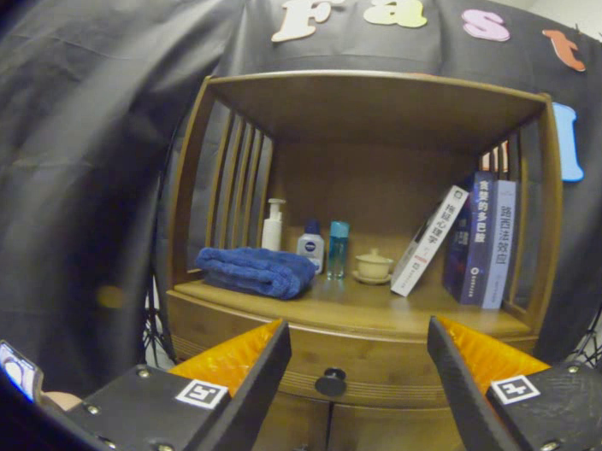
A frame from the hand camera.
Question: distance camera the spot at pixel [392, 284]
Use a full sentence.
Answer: The depth of the spot at pixel [392, 284] is 490 mm.

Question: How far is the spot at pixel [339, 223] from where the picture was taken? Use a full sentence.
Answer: Measured from the camera, the spot at pixel [339, 223] is 584 mm away.

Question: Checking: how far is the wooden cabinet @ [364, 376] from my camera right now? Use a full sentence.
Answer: Looking through the camera, the wooden cabinet @ [364, 376] is about 302 mm away.

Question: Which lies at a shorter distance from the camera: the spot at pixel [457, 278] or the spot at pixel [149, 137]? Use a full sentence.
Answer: Of the spot at pixel [457, 278] and the spot at pixel [149, 137], the shallower in depth is the spot at pixel [457, 278].

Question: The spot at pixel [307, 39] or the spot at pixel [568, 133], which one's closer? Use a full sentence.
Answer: Of the spot at pixel [307, 39] and the spot at pixel [568, 133], the one nearer the lens is the spot at pixel [568, 133].

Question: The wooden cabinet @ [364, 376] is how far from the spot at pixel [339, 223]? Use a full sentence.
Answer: Taking depth into account, the spot at pixel [339, 223] and the wooden cabinet @ [364, 376] are 363 mm apart.

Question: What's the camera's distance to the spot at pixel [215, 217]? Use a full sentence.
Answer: The range from the camera to the spot at pixel [215, 217] is 507 mm.

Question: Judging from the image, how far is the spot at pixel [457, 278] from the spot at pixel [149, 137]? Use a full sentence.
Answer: distance from the spot at pixel [457, 278] to the spot at pixel [149, 137] is roughly 929 mm

